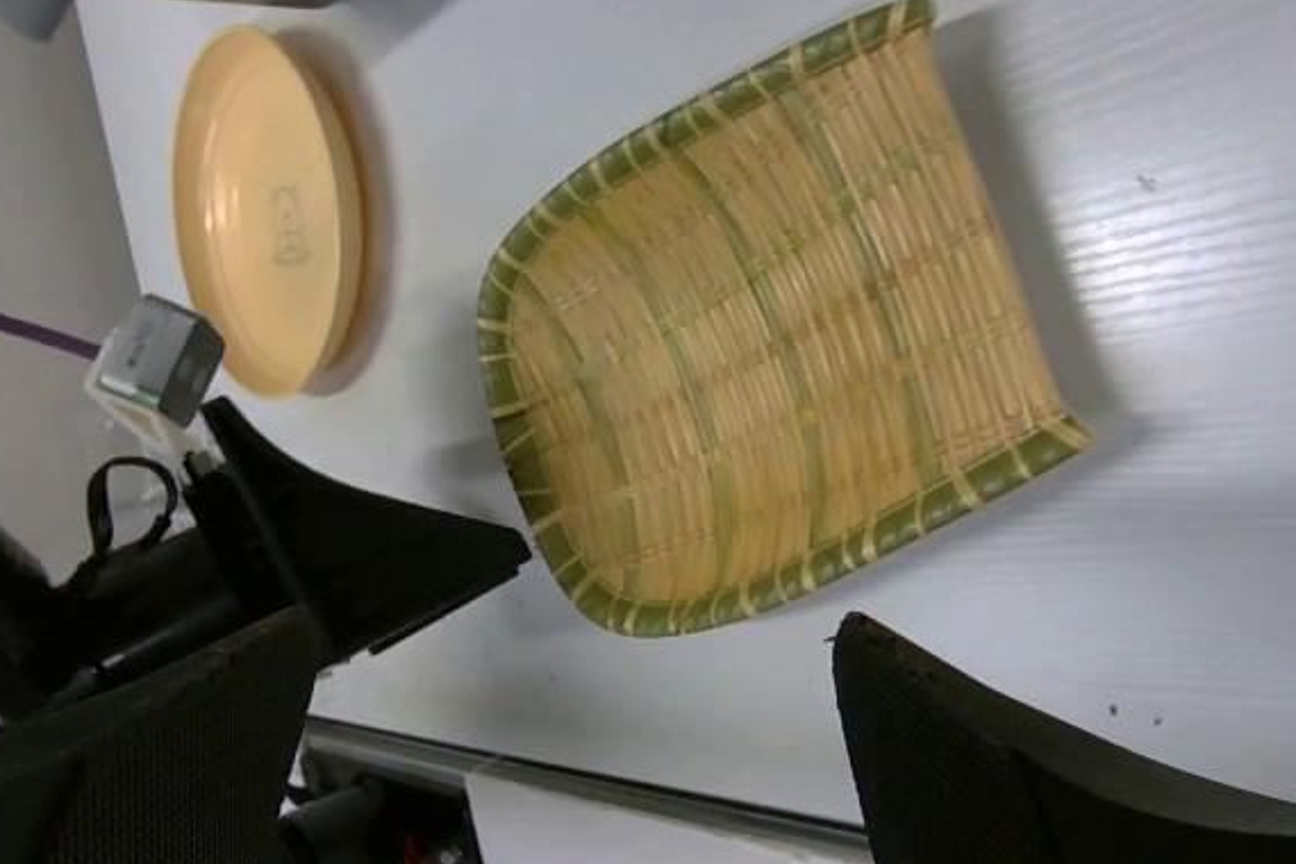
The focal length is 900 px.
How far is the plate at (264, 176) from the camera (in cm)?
48.0
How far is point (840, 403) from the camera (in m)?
0.281
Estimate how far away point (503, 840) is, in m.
0.476
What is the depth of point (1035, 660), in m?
0.268
